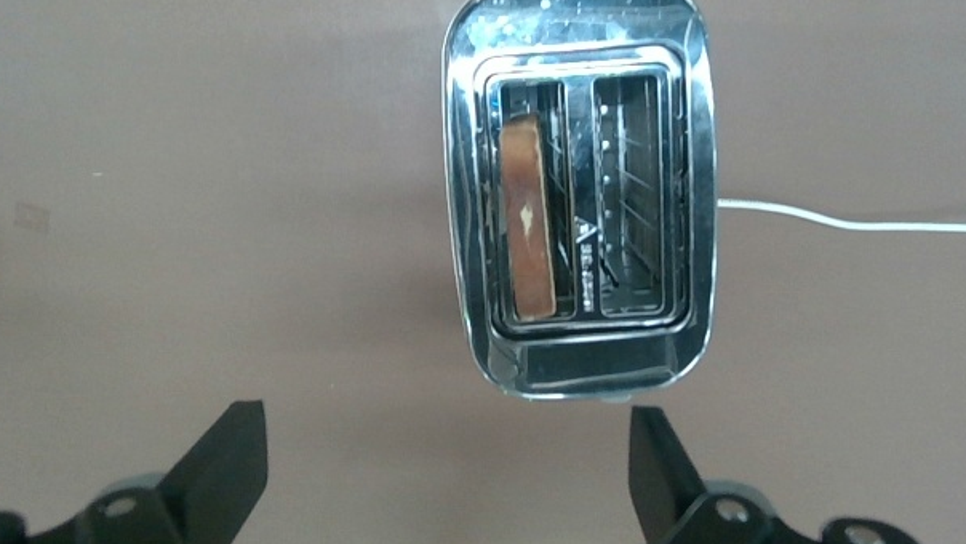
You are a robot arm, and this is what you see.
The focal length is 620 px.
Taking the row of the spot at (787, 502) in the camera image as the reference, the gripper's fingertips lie above it.
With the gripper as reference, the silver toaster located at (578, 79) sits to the right.
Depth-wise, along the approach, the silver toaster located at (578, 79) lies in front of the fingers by 7.6 in.
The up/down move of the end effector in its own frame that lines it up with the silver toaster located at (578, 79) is 4.0 in up.
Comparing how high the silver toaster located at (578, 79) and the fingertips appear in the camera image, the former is higher.
